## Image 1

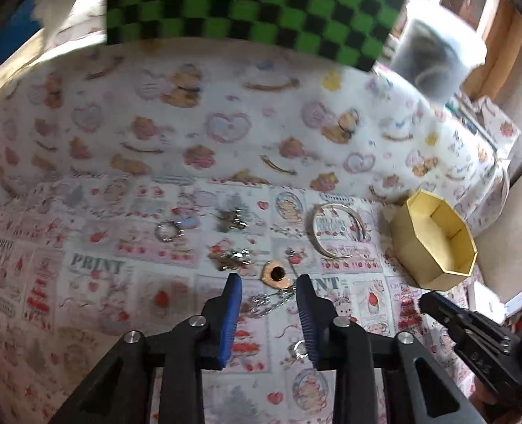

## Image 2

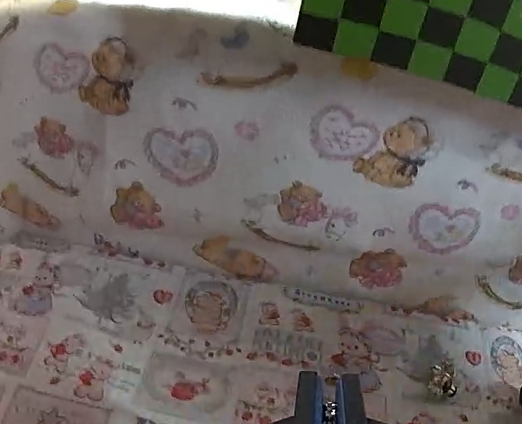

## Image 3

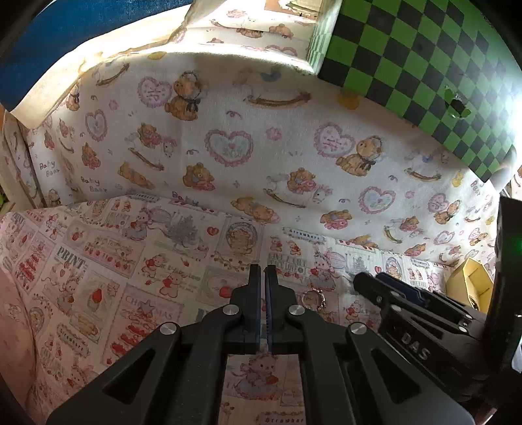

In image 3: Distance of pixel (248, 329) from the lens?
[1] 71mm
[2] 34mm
1
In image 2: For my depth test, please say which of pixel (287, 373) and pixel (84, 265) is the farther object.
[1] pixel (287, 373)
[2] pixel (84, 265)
2
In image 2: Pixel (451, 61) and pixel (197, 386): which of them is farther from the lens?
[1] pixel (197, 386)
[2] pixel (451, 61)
1
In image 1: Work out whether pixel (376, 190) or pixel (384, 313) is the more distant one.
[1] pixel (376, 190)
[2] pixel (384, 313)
1
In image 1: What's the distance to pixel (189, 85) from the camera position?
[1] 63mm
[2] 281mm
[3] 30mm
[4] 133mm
4
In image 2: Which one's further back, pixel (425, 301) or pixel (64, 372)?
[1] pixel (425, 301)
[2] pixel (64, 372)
1
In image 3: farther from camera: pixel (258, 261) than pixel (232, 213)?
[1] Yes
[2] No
2
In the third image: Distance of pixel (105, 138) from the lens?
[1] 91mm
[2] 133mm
2
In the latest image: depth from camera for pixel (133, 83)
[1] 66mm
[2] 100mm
2
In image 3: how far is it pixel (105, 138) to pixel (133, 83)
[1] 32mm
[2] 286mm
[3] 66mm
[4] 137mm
3
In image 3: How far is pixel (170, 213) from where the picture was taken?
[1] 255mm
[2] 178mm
2
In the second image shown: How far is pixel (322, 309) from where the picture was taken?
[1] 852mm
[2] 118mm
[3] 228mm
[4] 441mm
3
